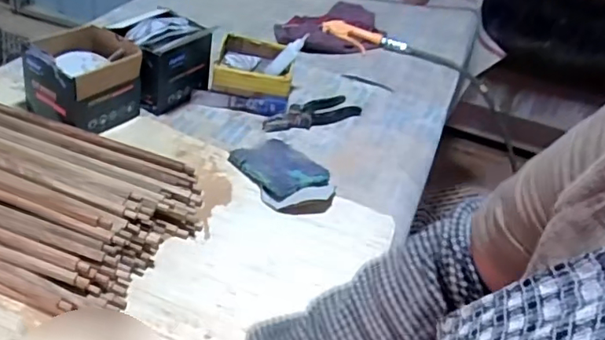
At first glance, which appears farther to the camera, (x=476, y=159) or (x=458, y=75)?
(x=476, y=159)

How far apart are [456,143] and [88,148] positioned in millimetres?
1679

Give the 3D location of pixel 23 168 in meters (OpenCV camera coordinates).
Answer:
(-0.333, -0.001, 0.625)

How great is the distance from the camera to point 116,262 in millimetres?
585

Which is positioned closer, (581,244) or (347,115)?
(581,244)

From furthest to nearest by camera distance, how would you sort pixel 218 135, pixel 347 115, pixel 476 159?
pixel 476 159, pixel 347 115, pixel 218 135

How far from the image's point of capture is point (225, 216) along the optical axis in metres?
0.718

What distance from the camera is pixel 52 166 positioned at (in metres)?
0.656

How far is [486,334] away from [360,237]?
0.479 meters

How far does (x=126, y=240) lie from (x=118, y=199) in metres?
0.052

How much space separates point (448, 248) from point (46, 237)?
1.429ft

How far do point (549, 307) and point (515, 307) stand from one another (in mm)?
17

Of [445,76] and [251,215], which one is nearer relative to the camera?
[251,215]

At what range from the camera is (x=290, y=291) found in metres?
0.637

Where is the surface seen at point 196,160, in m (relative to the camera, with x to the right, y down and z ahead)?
(-0.156, -0.014, 0.799)

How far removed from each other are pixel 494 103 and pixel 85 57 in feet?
5.099

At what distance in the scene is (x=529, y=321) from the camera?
0.230 metres

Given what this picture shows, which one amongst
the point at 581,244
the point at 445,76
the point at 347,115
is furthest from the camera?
the point at 445,76

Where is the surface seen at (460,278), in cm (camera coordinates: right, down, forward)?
(9.1, 6.3, 33.7)

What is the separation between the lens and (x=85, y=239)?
58.3cm

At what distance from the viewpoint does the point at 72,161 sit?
684 millimetres

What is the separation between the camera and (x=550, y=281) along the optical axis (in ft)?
0.767

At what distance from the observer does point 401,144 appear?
3.003 feet
